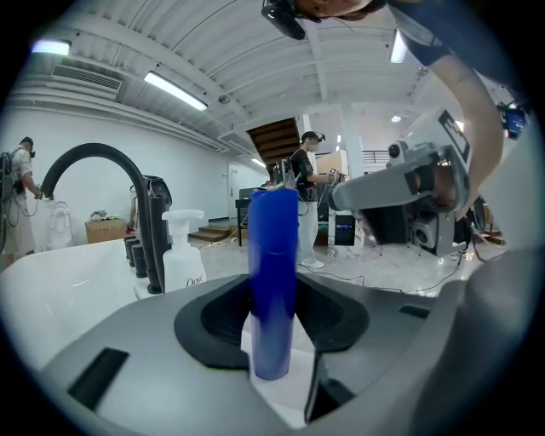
<question>How far from the camera would you say the spot at pixel (240, 249) is, in m?</question>
<answer>2.01 m</answer>
<question>How far from the camera would you say the spot at pixel (305, 118) is, in m?</question>
<answer>2.31 m</answer>
<question>How far from the camera would you say the spot at pixel (273, 157) is, in m?</question>
<answer>3.49 m</answer>
<question>How far from the camera would you say the spot at pixel (350, 106) is, in m?</question>
<answer>1.65 m</answer>
<question>How far from the camera would you say the spot at pixel (285, 119) is, in m?</question>
<answer>2.46 m</answer>
